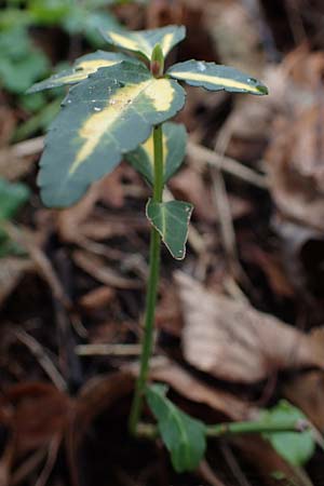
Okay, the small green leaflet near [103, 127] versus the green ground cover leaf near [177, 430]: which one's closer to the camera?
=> the small green leaflet
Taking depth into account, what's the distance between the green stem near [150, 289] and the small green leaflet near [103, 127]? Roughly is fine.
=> 6 centimeters
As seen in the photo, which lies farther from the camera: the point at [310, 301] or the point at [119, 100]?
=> the point at [310, 301]
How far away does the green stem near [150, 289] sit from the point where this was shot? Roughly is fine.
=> 23 centimeters
